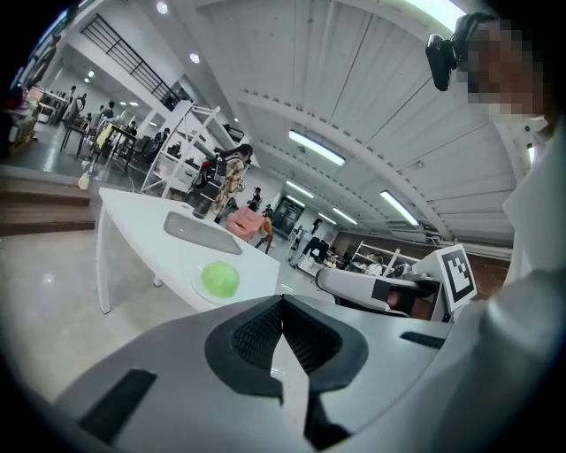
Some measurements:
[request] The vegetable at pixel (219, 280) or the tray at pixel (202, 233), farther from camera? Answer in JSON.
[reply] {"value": "tray"}
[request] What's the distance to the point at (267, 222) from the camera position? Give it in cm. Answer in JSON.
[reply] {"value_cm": 279.1}
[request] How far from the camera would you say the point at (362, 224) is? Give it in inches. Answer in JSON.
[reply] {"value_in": 196.5}
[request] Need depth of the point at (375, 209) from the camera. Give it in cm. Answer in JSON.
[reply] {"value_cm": 382.2}
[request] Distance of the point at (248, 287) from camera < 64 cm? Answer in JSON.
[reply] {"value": true}
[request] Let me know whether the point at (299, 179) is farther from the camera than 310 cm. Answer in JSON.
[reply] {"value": true}
